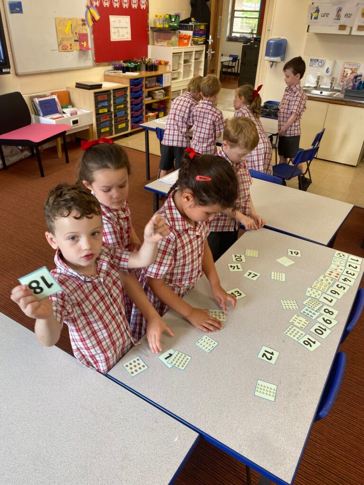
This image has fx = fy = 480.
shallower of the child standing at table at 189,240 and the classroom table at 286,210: the child standing at table
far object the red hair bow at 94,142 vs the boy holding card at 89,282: the red hair bow
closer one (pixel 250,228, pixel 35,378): pixel 35,378
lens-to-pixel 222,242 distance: 7.9 feet
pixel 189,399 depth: 4.5 feet
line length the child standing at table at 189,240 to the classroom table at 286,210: 3.1 feet
